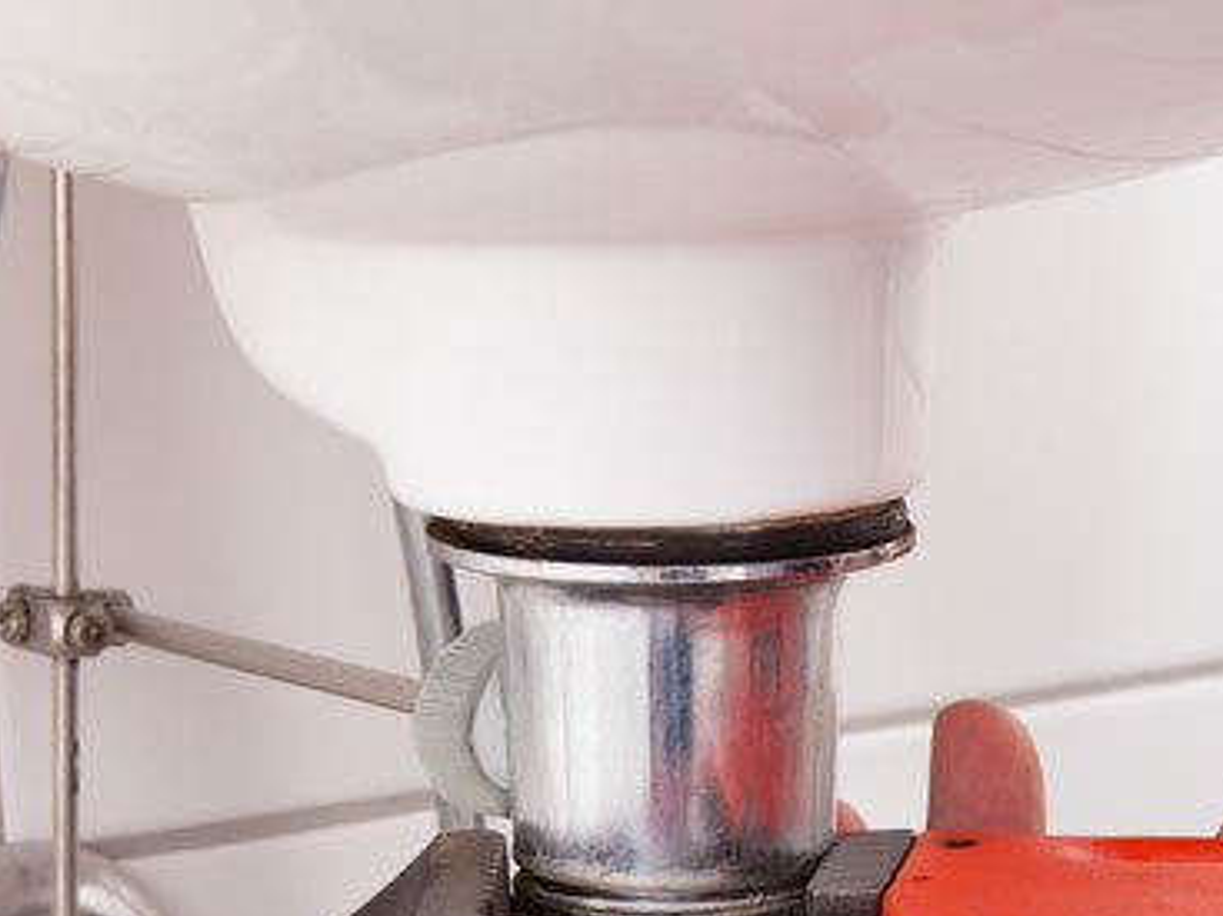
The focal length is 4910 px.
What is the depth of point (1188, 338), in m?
0.90
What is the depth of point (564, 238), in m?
0.60
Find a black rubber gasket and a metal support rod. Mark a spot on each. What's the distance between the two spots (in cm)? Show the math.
Black rubber gasket: pixel (681, 541), depth: about 63.6 cm
Metal support rod: pixel (68, 544), depth: about 75.0 cm
Gap in the image plane: about 9.9 cm
Depth gap = 75.0 - 63.6 = 11.4 cm
Total distance = sqrt(gap in the image plane^2 + depth gap^2) = sqrt(9.9^2 + 11.4^2) = 15.1 cm
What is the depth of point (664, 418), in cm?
61.9
